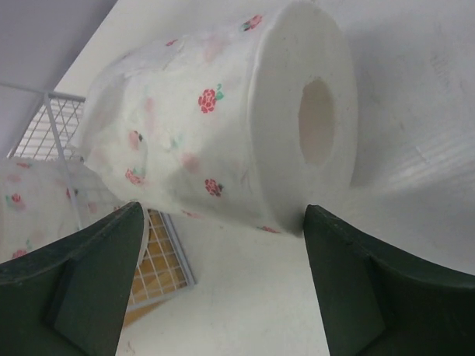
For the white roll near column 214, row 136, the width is 8.2 cm.
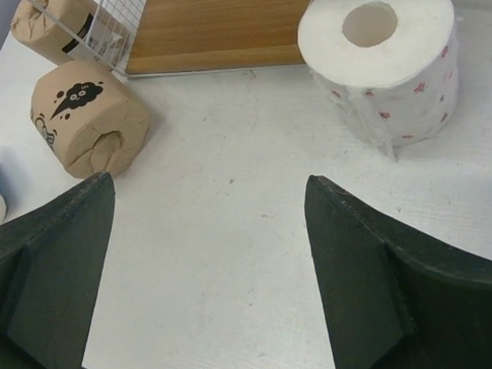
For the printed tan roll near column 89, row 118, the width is 10.3 cm.
